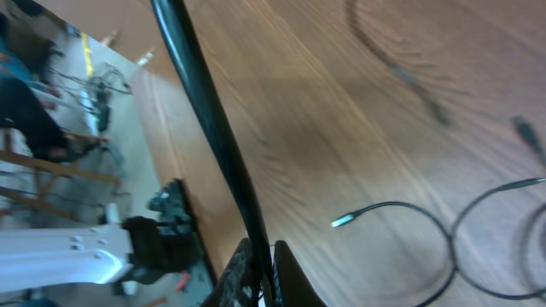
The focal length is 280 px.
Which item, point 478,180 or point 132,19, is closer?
point 478,180

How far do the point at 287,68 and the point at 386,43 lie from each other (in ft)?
0.592

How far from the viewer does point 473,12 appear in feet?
1.329

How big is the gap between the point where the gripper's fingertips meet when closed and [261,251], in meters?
0.015

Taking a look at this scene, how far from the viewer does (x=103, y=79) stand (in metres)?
2.418

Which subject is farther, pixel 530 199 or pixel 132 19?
pixel 132 19

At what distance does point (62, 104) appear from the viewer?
101.26 inches

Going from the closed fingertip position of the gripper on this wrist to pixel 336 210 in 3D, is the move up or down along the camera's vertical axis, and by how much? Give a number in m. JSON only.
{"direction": "down", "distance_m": 0.053}

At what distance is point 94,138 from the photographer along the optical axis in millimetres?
2129

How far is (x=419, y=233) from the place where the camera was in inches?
14.23

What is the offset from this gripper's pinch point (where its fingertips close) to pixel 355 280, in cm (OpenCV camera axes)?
(11.8, 14.4, 28.7)

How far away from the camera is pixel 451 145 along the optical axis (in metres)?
0.372

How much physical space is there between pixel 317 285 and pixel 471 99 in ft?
1.111

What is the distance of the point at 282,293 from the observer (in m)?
0.060

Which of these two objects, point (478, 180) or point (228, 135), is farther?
point (478, 180)

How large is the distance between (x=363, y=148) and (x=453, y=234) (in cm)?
16.1

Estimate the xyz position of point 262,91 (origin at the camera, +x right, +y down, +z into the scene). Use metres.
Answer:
(-0.016, -0.120, 0.549)

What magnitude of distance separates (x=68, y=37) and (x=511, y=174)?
3988 millimetres

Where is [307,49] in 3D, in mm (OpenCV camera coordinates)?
(70, -196, 526)

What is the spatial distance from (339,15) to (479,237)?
1.375 feet

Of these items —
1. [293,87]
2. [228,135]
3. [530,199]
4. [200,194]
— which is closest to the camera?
[228,135]

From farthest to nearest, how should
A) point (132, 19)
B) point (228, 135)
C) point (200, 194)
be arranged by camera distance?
point (132, 19) → point (200, 194) → point (228, 135)

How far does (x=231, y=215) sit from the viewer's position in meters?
0.505

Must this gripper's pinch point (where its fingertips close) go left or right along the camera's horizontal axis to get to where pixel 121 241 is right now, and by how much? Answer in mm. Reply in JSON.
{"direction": "left", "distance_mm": 193}

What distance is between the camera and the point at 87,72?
2.627 metres

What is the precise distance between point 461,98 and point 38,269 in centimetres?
54.9

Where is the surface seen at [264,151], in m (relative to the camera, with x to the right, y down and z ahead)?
(-0.012, -0.002, 0.509)
